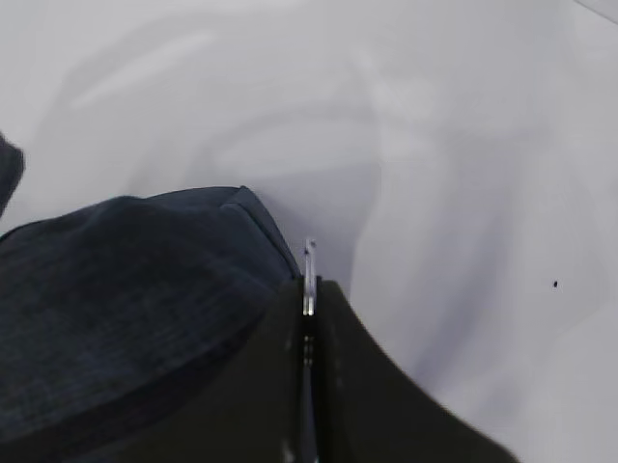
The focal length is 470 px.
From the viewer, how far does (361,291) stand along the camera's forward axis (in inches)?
11.61

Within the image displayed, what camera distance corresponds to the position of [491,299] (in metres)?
0.29

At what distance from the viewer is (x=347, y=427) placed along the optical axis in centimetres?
6.2

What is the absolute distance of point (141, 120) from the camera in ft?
1.02

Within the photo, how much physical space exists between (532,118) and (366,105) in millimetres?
106

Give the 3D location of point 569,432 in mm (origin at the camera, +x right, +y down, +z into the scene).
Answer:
(153, 130, 283)

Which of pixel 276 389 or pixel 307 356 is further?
pixel 307 356

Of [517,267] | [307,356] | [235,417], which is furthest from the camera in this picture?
[517,267]

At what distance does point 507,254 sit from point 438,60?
0.434 ft

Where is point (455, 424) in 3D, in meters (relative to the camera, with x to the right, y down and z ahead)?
(0.019, 0.028, 0.063)

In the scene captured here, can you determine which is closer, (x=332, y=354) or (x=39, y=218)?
(x=332, y=354)

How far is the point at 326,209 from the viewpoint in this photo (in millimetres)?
302

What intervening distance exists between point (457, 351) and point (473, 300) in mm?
33

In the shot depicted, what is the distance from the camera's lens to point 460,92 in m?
0.31

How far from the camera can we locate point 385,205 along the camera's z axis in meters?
0.30

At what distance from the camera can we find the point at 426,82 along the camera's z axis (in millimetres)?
310

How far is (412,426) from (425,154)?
0.845ft

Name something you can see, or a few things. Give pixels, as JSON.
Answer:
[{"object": "bag", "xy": [126, 290]}]
